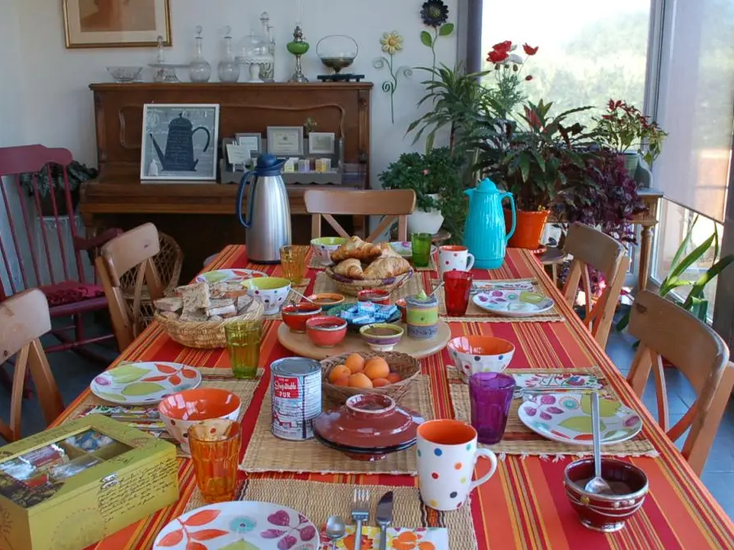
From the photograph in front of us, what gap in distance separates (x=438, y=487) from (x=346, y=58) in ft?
10.9

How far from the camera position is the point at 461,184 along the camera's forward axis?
3.79 m

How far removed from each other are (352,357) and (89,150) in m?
3.39

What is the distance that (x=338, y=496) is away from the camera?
0.98m

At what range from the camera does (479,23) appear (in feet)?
13.2

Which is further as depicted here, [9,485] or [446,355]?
[446,355]

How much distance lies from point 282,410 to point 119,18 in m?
3.51

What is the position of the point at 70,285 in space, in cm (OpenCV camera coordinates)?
(-118, 4, 317)

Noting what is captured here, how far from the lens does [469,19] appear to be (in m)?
4.04

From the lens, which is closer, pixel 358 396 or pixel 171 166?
pixel 358 396

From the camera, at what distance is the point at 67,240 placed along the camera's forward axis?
431 centimetres

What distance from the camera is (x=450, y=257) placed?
6.74ft

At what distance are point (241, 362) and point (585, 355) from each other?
0.65m

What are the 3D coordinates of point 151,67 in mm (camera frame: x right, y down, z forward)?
(-1118, -1075, 4137)

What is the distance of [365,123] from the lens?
13.1 feet

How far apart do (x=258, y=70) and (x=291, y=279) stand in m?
2.30

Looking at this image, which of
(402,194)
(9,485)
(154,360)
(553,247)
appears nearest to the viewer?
(9,485)

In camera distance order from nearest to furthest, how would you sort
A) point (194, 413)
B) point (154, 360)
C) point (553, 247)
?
point (194, 413) < point (154, 360) < point (553, 247)

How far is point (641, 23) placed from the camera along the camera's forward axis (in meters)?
4.13

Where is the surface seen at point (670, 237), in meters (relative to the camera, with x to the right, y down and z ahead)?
(1.58, -0.19, 4.21)

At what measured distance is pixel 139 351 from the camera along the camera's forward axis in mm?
1536

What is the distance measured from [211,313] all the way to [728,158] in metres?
2.58
